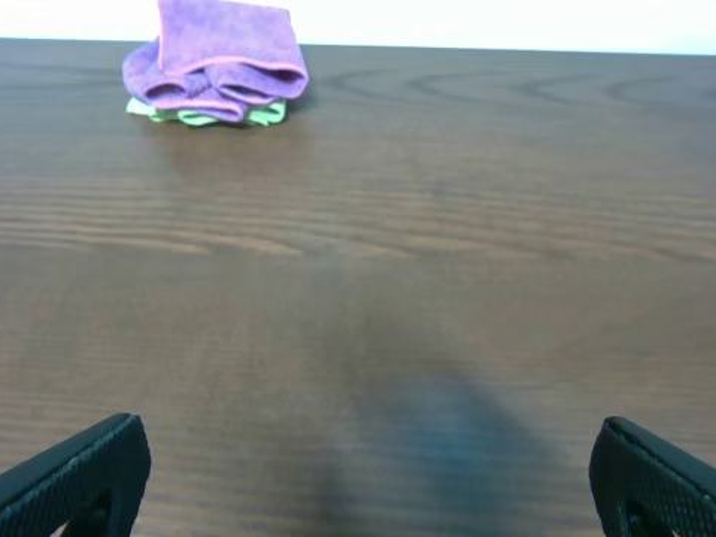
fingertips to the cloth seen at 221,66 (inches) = 14.9
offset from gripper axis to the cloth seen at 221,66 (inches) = left 4.7, up 1.9
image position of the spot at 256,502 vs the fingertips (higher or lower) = lower
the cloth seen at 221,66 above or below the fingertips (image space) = above
